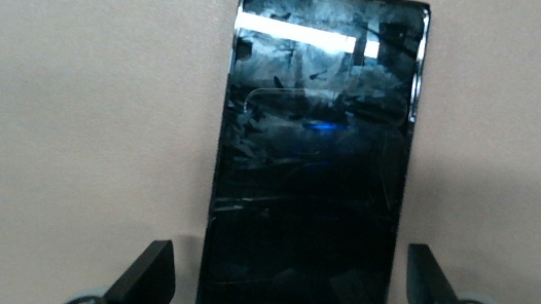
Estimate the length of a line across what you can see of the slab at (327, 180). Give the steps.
True span ≈ 7.0 cm
Opposite edges: (216, 165), (404, 191)
Apparent span = √((404 − 216)² + (191 − 165)²) = 190 px
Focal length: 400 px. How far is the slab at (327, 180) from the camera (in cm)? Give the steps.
Distance from the camera = focal length × true span ÷ apparent span = 400 × 7.0 ÷ 190 = 14.7 cm
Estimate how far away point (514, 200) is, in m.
0.157
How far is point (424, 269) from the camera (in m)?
0.127
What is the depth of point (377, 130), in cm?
14.4
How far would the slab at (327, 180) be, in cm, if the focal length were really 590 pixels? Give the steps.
Distance from the camera = focal length × true span ÷ apparent span = 590 × 7.0 ÷ 190 = 21.7 cm
